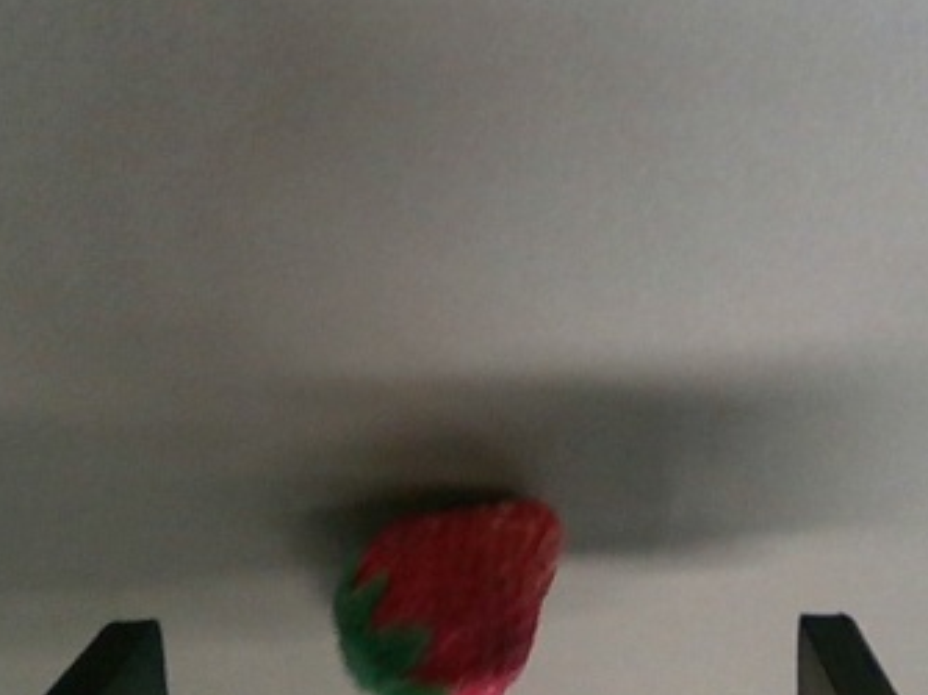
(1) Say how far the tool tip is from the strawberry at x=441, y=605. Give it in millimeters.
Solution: roughly 19 millimeters
